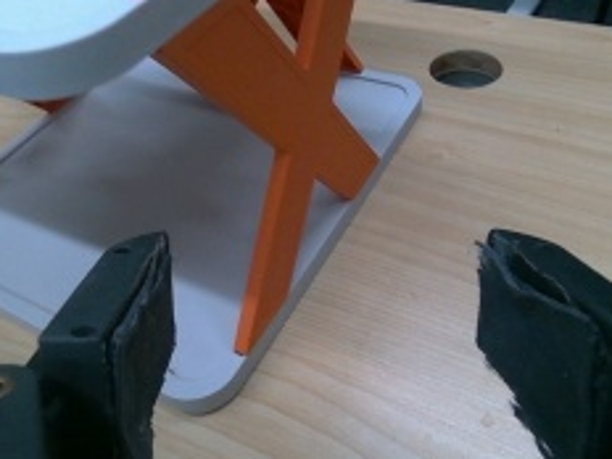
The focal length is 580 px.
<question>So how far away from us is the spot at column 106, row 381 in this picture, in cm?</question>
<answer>Looks like 6.8 cm.</answer>
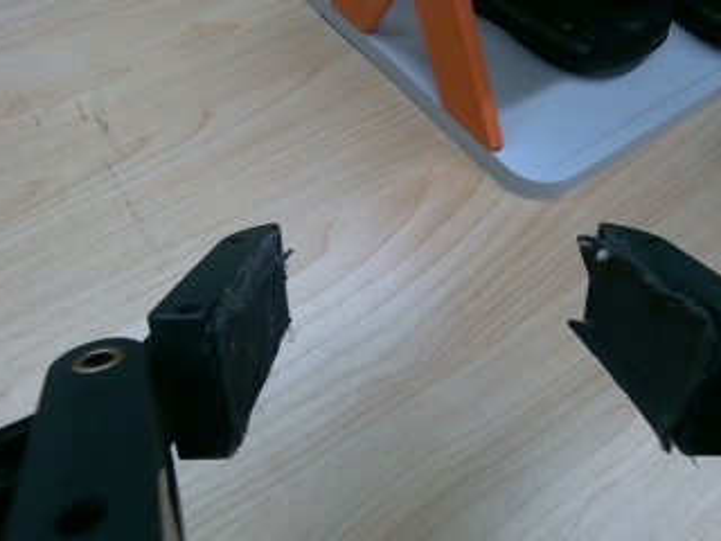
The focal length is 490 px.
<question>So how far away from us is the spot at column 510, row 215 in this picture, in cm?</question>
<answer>Looks like 21.6 cm.</answer>
